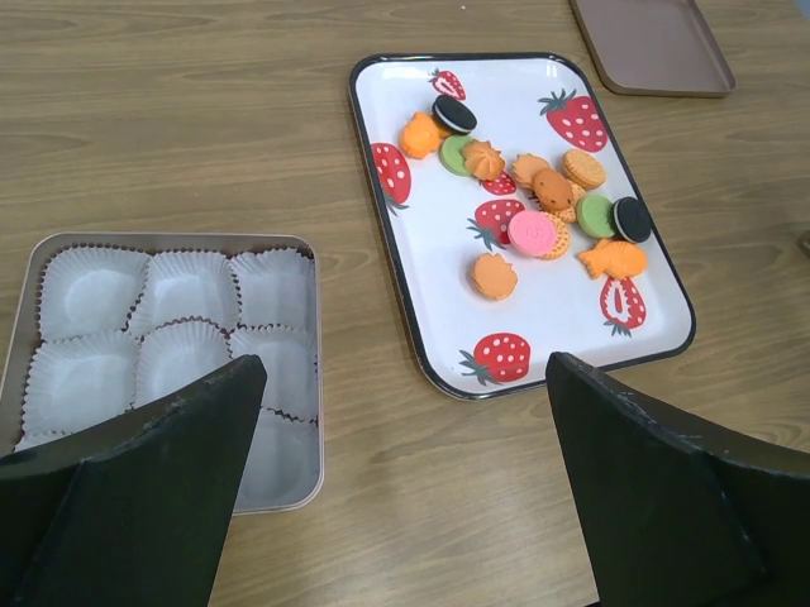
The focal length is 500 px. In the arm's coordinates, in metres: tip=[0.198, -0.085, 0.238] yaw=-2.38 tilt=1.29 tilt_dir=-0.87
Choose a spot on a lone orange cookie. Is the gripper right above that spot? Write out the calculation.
Lone orange cookie: at (492, 273)
Where the gripper would land: (347, 455)
Offset right in the picture ≈ 0.116 m
Offset up in the picture ≈ 0.149 m
Picture right, in the arm's axes = (cos(yaw), sin(yaw)) = (cos(-2.38), sin(-2.38)) = (-0.724, -0.690)
Picture up, in the arm's axes = (-sin(yaw), cos(yaw)) = (0.690, -0.724)
Move = offset right * picture right + offset up * picture up = 0.116 * (-0.724, -0.690) + 0.149 * (0.690, -0.724) = (0.019, -0.188) m
New position = tip + move = (0.198, -0.085) + (0.019, -0.188) = (0.217, -0.273) m
Distance to move = sqrt(0.019^2 + (-0.188)^2) = 0.189 m
Lined up (within 0.02 m)? 0.189 >= 0.02, so no
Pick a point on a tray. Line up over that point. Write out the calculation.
Tray: at (544, 323)
Where the gripper would land: (347, 455)
Offset right in the picture ≈ 0.166 m
Offset up in the picture ≈ 0.114 m
Picture right, in the arm's axes = (cos(yaw), sin(yaw)) = (cos(-2.38), sin(-2.38)) = (-0.724, -0.690)
Picture up, in the arm's axes = (-sin(yaw), cos(yaw)) = (0.690, -0.724)
Move = offset right * picture right + offset up * picture up = 0.166 * (-0.724, -0.690) + 0.114 * (0.690, -0.724) = (-0.042, -0.197) m
New position = tip + move = (0.198, -0.085) + (-0.042, -0.197) = (0.156, -0.282) m
Distance to move = sqrt((-0.042)^2 + (-0.197)^2) = 0.201 m
Lined up to begin with (within 0.02 m)? 0.201 >= 0.02, so no
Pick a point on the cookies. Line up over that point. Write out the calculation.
Cookies: at (533, 232)
Where the gripper would land: (347, 455)
Offset right in the picture ≈ 0.156 m
Offset up in the picture ≈ 0.193 m
Picture right, in the arm's axes = (cos(yaw), sin(yaw)) = (cos(-2.38), sin(-2.38)) = (-0.724, -0.690)
Picture up, in the arm's axes = (-sin(yaw), cos(yaw)) = (0.690, -0.724)
Move = offset right * picture right + offset up * picture up = 0.156 * (-0.724, -0.690) + 0.193 * (0.690, -0.724) = (0.020, -0.247) m
New position = tip + move = (0.198, -0.085) + (0.020, -0.247) = (0.218, -0.332) m
Distance to move = sqrt(0.020^2 + (-0.247)^2) = 0.248 m
Lined up to begin with (within 0.02 m)? 0.248 >= 0.02, so no
